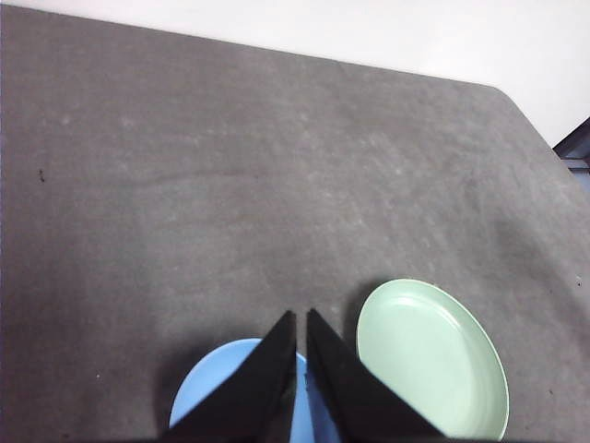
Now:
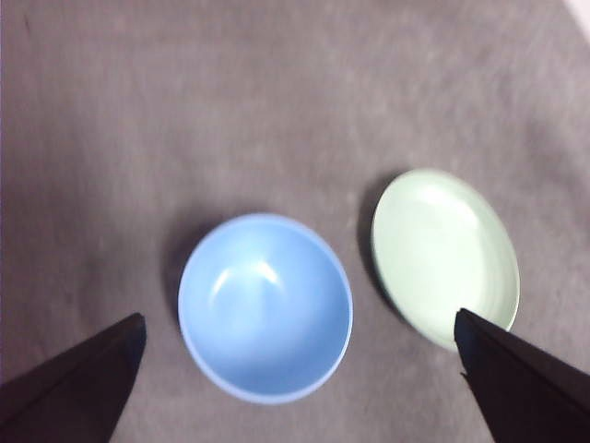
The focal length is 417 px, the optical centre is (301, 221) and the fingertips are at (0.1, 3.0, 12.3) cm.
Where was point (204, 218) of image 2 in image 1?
[195, 342]
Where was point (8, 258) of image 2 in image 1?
[10, 398]
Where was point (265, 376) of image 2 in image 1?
out of view
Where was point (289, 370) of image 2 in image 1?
out of view
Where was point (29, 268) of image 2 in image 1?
[30, 406]
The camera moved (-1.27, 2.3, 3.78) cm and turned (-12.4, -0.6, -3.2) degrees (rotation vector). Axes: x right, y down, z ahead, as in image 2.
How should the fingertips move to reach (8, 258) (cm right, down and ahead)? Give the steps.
Match in image 1: (10, 398)
Lens distortion: small
With the camera's turn undone = (10, 398) rotated by (12.4, 0.6, 3.2) degrees = (27, 283)
Shift in y = 283 - 258 = 25 px
Pixels from centre = 283 - 221 = 62 px
Depth = (focal length * move down - pixels from centre * move ahead) / shift = (417 * 2.3 - 62 * 3.78) / 25 = (959.1 - 234.36) / 25 = 724.74 / 25 = 29.0 cm
Right of the camera: about -20.2 cm
Down from the camera: about 2.5 cm
Offset = (right, down, depth) - fingertips = (-20.2, 2.5, 29.0) - (0.1, 3.0, 12.3) = (-20.3, -0.5, 16.7) cm
Between the fingers? no
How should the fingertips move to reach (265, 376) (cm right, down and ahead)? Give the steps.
Match in image 1: out of view, so can't triangulate
Estimated depth: about 31.7 cm
Right of the camera: about -2.8 cm
Down from the camera: about 11.6 cm
Offset = (right, down, depth) - fingertips = (-2.8, 11.6, 31.7) - (0.1, 3.0, 12.3) = (-2.9, 8.6, 19.4) cm
Between the fingers? no
